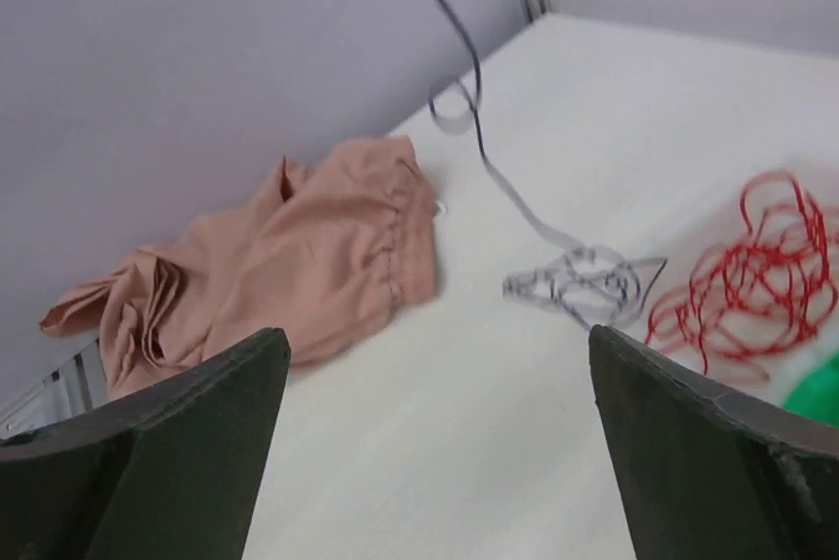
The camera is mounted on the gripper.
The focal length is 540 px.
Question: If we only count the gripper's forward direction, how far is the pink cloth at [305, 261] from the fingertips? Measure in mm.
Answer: 244 millimeters ahead.

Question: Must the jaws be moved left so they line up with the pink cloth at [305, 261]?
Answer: Yes

